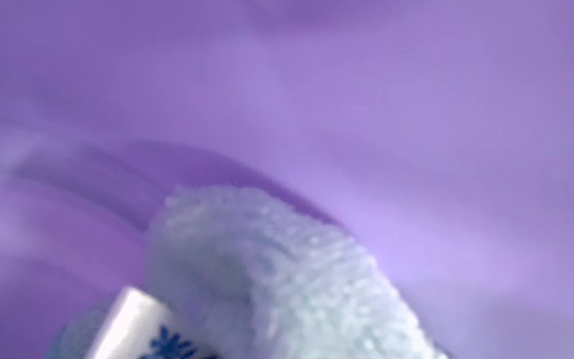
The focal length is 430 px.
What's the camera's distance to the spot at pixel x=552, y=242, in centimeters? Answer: 6.4 cm.
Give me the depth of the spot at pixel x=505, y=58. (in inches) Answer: 2.2 in.
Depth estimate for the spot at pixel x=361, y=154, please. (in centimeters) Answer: 6.7 cm.
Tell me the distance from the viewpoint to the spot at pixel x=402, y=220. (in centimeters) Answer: 6.9 cm.
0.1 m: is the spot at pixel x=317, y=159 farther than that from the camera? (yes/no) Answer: No.
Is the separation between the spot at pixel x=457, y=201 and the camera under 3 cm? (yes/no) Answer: No.
